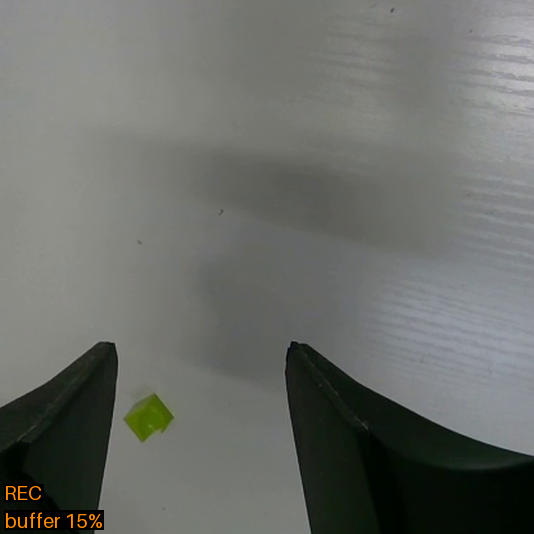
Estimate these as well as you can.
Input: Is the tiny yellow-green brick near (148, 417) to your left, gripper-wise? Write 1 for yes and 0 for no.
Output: 1
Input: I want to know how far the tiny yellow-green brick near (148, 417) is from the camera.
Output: about 0.246 m
